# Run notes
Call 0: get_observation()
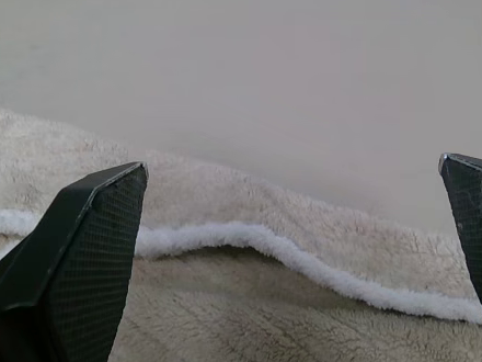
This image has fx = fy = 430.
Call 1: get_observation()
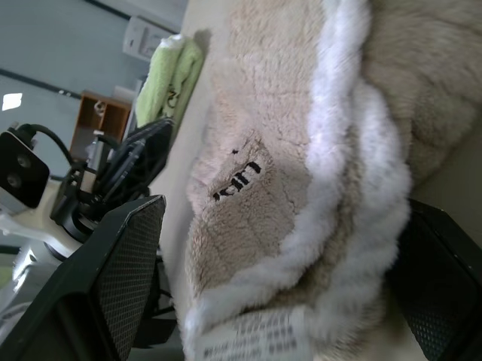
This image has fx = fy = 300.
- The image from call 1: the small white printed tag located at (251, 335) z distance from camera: 6.5 cm
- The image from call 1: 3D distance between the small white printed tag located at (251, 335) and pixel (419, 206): 4.8 cm
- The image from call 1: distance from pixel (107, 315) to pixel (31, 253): 22.2 cm
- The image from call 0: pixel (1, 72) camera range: 31.6 cm
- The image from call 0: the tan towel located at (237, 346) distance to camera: 14.0 cm
